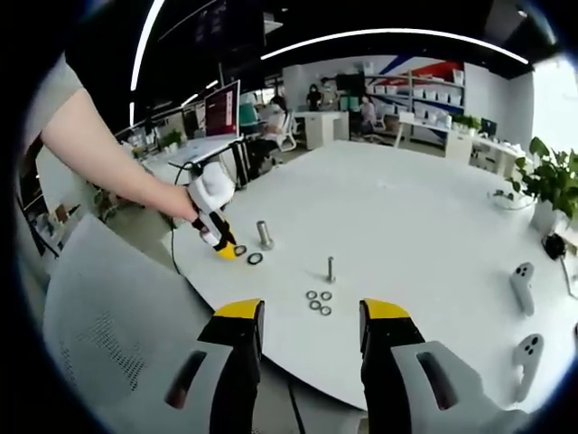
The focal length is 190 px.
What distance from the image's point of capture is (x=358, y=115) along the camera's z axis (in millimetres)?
3803

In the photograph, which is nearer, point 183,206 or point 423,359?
point 423,359

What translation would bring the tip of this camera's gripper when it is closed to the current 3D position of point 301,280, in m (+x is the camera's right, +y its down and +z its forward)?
(-0.016, 0.060, 0.209)

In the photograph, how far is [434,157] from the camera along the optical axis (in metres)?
0.861

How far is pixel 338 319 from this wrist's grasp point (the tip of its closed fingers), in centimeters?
17.6

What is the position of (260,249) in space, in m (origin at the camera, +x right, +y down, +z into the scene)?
(-0.097, 0.071, 0.420)

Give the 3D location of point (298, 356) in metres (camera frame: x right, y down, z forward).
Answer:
(-0.007, 0.197, 0.219)

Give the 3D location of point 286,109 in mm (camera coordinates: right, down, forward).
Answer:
(-260, -1666, 2624)

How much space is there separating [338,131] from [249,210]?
380.5 centimetres

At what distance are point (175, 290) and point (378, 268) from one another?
1.375 feet

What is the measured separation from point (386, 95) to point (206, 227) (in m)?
5.797

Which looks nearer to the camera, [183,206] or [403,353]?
[403,353]

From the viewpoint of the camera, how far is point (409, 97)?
12.554ft

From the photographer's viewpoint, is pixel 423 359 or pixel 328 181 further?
pixel 328 181

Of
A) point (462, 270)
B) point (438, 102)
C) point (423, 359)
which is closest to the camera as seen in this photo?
point (423, 359)

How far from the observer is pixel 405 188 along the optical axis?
1.914ft

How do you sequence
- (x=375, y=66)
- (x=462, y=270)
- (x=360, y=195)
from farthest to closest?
(x=375, y=66) → (x=360, y=195) → (x=462, y=270)

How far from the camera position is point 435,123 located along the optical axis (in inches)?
87.45

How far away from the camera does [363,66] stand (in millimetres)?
4135

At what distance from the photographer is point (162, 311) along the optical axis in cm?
26.1

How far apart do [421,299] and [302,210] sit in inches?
14.94

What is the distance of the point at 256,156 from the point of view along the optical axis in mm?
2671

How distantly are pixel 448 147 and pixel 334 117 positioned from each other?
7.653ft

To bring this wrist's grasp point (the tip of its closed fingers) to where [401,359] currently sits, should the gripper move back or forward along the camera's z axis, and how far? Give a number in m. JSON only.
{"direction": "back", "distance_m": 0.079}

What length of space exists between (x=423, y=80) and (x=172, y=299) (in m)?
5.939

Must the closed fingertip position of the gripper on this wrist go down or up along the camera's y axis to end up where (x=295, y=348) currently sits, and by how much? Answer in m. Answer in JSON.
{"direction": "down", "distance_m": 0.134}

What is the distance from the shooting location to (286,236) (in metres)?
0.447
